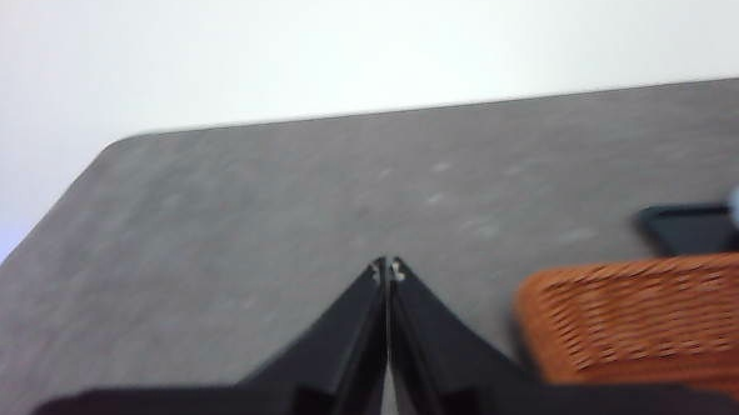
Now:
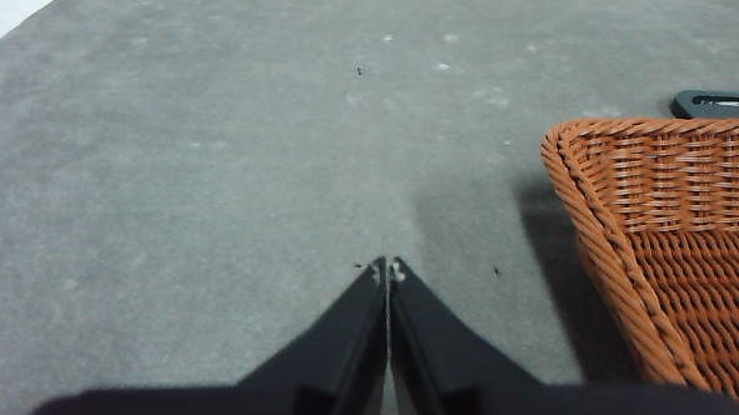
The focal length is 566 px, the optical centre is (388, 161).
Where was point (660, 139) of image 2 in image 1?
[620, 281]
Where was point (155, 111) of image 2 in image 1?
[192, 273]
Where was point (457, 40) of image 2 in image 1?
[447, 168]
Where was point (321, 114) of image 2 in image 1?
[335, 260]
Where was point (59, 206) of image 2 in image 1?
[123, 379]
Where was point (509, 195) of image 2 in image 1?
[500, 328]
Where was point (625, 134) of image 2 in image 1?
[589, 280]
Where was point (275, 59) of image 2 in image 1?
[290, 206]
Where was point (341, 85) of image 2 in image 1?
[349, 228]
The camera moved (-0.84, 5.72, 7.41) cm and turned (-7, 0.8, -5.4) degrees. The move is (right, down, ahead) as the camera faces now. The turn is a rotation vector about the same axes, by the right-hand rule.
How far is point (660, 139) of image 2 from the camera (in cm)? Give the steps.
Same point in image 1: (620, 281)
Lens distortion: small
With the camera's turn undone = (620, 281) rotated by (7, -0.8, 5.4) degrees = (597, 230)
Shift in y = 230 - 139 = 91 px
Pixels from centre = 230 - 161 = 69 px
Depth = (focal length * move down - pixels from centre * move ahead) / shift = (566 * 5.72 - 69 * 7.41) / 91 = (3237.52 - 511.29) / 91 = 2726.23 / 91 = 30.0 cm
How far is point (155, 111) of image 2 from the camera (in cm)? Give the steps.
Same point in image 1: (192, 273)
Lens distortion: small
With the camera's turn undone = (192, 273) rotated by (7, -0.8, 5.4) degrees = (180, 184)
Shift in y = 184 - 111 = 73 px
Pixels from centre = 184 - 161 = 23 px
Depth = (focal length * move down - pixels from centre * move ahead) / shift = (566 * 5.72 - 23 * 7.41) / 73 = (3237.52 - 170.43) / 73 = 3067.09 / 73 = 42.0 cm
